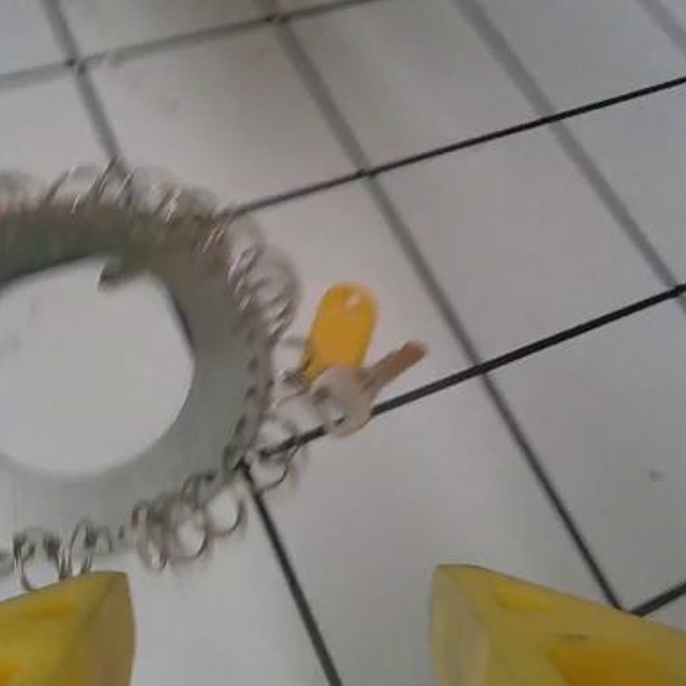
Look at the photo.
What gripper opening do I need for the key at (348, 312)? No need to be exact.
22 millimetres

